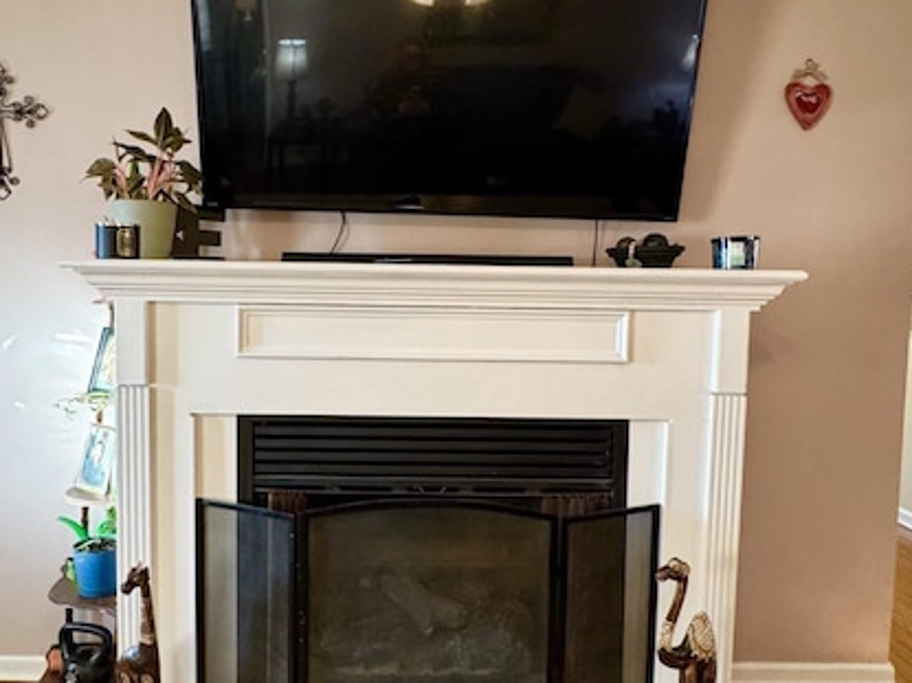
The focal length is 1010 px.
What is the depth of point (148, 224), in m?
2.344
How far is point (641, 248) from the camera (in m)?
2.490
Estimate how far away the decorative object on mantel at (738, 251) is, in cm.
229.3
